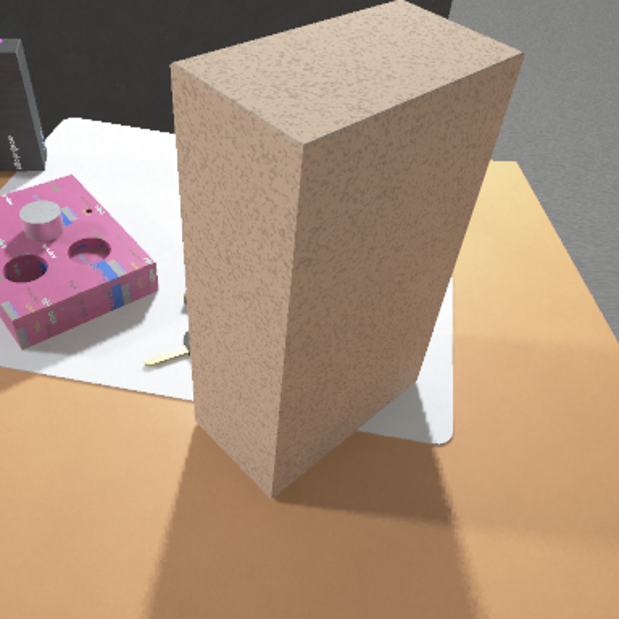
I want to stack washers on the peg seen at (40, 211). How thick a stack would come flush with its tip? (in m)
0.014
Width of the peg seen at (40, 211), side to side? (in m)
0.024
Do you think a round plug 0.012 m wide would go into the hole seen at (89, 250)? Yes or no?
Yes
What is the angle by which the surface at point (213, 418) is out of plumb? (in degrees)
0
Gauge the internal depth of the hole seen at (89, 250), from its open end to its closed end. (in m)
0.006
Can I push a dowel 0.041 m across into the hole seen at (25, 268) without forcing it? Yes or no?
No
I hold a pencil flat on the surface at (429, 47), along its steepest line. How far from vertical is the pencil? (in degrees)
90
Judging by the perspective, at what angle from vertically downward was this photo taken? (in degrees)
45
